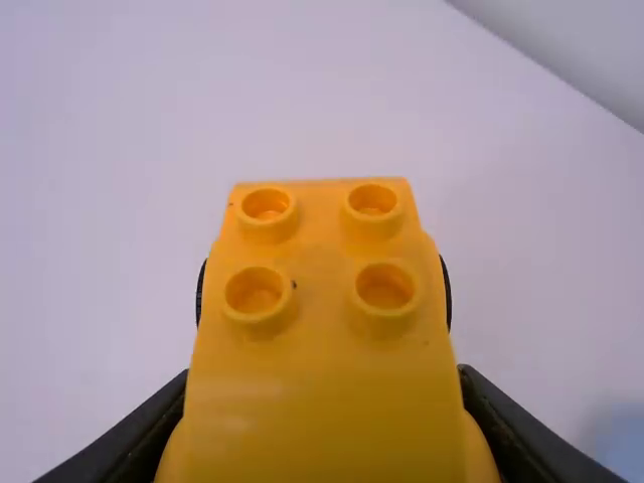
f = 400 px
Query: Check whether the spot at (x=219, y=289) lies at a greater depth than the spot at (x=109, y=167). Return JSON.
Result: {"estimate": false}
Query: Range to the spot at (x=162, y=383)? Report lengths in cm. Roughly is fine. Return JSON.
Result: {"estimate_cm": 22}
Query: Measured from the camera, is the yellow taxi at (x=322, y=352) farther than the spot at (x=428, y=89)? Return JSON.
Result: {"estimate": false}
